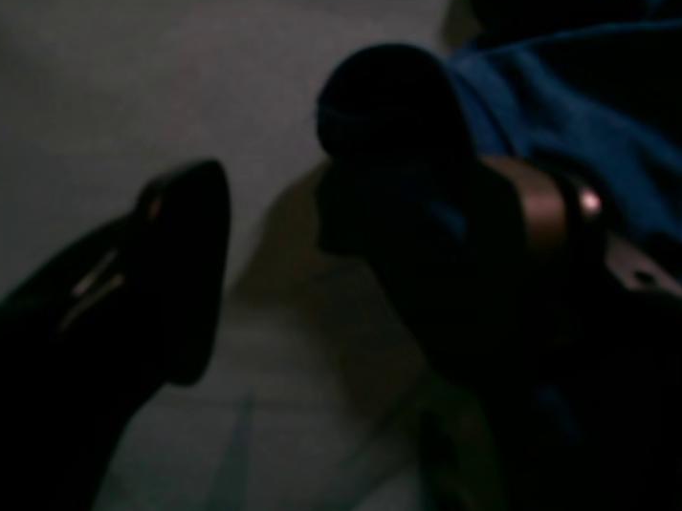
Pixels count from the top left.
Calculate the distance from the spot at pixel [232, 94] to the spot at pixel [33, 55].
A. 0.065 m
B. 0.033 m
A

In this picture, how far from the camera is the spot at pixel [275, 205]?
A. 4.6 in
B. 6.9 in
B

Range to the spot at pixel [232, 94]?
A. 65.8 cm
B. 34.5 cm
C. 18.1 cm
C

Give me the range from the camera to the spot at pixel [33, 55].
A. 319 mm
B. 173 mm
B

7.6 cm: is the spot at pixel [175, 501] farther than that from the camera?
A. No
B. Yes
B

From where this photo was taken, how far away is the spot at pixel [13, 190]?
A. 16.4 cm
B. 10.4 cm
A

